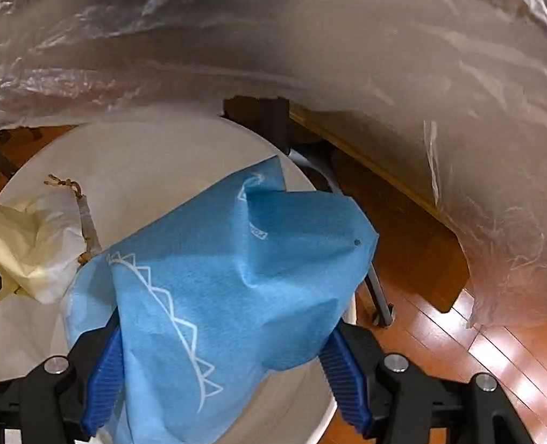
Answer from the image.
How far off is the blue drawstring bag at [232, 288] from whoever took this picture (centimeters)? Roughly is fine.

The blue drawstring bag at [232, 288] is at a depth of 8 centimeters.

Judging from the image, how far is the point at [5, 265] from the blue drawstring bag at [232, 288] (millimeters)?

The point at [5, 265] and the blue drawstring bag at [232, 288] are 109 millimeters apart.

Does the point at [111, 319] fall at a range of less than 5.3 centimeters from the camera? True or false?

False

